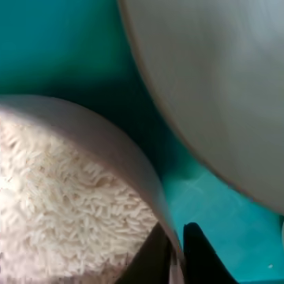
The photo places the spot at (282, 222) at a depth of 117 mm.
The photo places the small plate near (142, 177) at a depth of 105 mm.
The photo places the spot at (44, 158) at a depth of 106 mm.
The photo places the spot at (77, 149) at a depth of 103 mm.
